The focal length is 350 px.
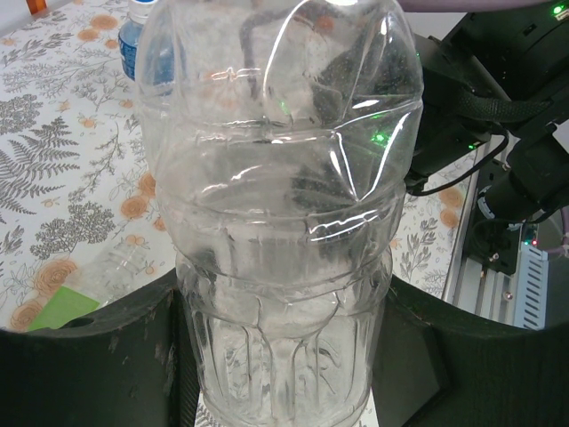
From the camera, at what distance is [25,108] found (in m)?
0.446

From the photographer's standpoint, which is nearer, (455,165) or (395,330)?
(395,330)

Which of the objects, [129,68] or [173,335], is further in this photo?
[129,68]

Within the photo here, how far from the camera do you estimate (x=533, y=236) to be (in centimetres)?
50.5

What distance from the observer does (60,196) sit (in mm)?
394

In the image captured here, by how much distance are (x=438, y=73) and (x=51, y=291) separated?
380 mm

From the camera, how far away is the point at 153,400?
8.2 centimetres

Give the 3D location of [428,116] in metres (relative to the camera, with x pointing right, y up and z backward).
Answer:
(0.089, 0.058, -0.208)

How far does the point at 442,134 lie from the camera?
0.218 meters

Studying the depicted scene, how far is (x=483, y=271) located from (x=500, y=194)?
10.6cm

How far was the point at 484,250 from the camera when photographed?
0.456 metres

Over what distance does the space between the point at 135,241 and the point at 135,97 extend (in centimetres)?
22.6

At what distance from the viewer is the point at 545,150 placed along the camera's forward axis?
0.392 metres

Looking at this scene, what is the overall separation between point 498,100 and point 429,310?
16.2cm

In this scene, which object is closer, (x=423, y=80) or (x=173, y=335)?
(x=173, y=335)

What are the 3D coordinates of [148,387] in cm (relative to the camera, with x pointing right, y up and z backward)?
(-3.0, -3.9, -7.9)

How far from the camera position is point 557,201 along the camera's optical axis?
400 millimetres
